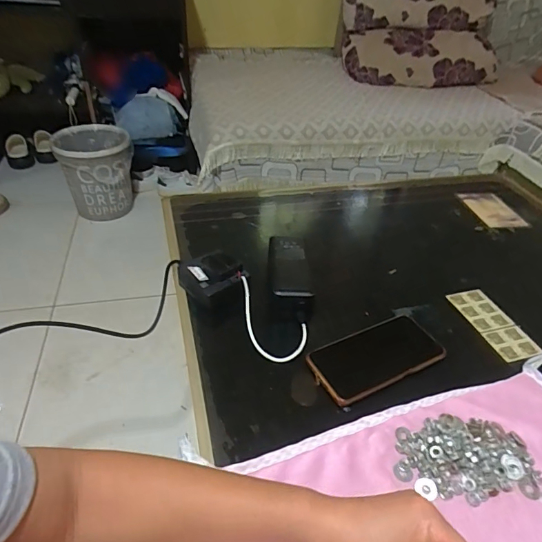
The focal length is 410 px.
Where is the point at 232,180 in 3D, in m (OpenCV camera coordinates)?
(-0.119, -0.283, 1.271)

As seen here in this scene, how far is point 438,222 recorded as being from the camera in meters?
0.742

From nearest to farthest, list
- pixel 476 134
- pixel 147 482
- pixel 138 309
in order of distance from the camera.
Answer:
1. pixel 147 482
2. pixel 138 309
3. pixel 476 134

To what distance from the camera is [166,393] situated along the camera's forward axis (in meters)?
0.952

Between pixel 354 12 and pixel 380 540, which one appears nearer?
pixel 380 540

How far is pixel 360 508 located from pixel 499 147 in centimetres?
152.0

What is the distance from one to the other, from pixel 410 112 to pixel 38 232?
4.274 ft

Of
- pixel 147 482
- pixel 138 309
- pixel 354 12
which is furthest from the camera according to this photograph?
pixel 354 12

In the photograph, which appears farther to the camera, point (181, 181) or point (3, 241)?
point (181, 181)

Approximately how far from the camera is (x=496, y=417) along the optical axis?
1.424ft

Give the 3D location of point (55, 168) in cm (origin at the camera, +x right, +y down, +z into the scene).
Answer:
(-77.7, -36.9, 146.7)

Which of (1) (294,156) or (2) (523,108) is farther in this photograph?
(2) (523,108)

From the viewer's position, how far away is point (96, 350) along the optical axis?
97.9 cm

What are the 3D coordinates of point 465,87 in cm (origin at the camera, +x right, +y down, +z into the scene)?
(77.3, -72.9, 161.5)

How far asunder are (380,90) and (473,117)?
1.161ft

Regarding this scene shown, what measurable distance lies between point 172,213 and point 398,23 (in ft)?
5.159

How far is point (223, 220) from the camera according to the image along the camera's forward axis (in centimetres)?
69.9

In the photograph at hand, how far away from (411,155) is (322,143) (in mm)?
339

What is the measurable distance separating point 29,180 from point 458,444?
1.536 meters

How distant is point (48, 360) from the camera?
947mm

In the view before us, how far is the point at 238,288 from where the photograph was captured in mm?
546

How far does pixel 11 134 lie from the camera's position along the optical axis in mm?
1513

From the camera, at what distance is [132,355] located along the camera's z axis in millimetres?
998
